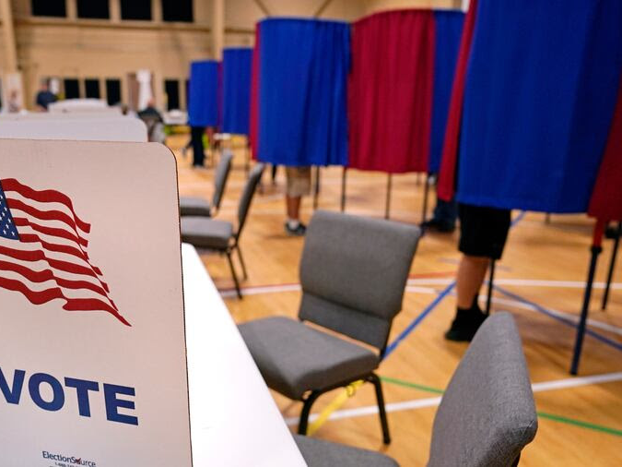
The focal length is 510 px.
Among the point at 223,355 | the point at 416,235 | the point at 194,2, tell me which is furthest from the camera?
the point at 194,2

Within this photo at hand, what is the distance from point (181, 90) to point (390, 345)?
14.4 metres

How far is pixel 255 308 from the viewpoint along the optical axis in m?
3.23

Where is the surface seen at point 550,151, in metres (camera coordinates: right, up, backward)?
(1.00, 0.34, -2.19)

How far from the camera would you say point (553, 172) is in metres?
2.21

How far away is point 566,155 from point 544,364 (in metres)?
1.12

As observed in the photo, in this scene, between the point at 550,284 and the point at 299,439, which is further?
the point at 550,284

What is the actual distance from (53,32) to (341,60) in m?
12.7

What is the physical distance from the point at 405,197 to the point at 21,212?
6.60m

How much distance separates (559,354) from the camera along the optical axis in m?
2.81

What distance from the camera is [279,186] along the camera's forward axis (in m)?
7.61

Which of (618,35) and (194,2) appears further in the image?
(194,2)

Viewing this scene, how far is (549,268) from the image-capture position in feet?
13.9

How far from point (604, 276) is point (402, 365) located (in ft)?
7.65

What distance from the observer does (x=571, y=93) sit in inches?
83.4

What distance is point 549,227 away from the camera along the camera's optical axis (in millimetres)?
5592

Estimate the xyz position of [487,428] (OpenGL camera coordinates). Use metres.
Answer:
(0.26, -0.29, -0.78)

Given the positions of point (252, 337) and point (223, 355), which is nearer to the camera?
point (223, 355)

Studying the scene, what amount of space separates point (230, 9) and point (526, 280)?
1371cm

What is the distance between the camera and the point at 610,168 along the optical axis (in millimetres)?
2182

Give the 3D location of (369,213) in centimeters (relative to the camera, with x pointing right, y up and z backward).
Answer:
(68, 23, -599)

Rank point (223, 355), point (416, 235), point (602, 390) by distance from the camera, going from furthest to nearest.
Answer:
point (602, 390), point (416, 235), point (223, 355)

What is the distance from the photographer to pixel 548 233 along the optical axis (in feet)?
17.5
